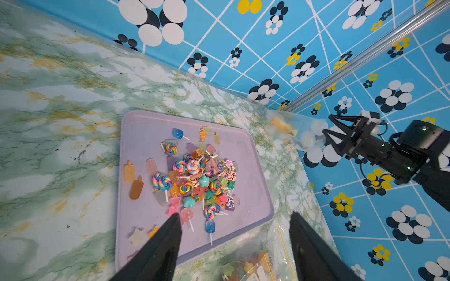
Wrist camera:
For alignment with the lilac tray at pixel (147,127), the direction of travel is left.
The approach-axis offset between the TCP and the lilac tray at pixel (147,127) is 24.1 centimetres.
